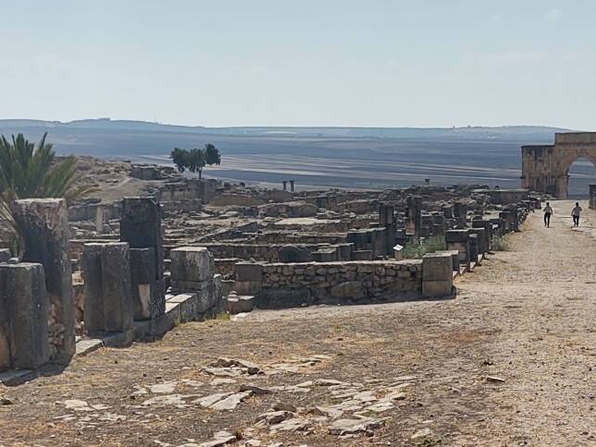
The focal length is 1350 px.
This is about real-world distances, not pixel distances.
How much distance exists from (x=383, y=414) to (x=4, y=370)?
3.73 meters

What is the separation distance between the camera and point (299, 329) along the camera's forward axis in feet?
44.7

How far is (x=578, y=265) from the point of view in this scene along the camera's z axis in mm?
22897

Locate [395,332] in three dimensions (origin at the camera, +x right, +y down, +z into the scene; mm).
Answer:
(947, 1048, 12995)

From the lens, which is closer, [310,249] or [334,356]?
[334,356]

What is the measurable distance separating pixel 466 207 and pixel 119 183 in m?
23.5

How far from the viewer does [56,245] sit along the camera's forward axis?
1219 centimetres

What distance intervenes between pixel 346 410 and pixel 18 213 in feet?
16.1

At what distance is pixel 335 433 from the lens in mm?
8005

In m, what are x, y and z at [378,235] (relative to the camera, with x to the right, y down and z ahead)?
(1.53, 0.22, 25.62)

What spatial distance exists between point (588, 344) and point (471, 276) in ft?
31.0

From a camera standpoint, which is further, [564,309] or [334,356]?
[564,309]

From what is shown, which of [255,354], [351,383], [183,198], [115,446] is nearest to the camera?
[115,446]

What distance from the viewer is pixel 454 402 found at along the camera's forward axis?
858cm

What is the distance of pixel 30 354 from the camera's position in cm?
1079

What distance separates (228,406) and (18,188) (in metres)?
24.8

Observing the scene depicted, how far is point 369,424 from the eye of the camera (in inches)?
320

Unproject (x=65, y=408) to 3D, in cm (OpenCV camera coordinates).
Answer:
(-161, 128, 936)

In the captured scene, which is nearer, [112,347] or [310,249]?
[112,347]

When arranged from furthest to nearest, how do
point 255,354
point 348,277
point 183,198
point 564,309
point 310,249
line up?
point 183,198 → point 310,249 → point 348,277 → point 564,309 → point 255,354

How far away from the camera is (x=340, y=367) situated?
1071 centimetres

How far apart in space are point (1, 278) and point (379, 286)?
7.10 m

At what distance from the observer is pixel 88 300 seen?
12.9 meters
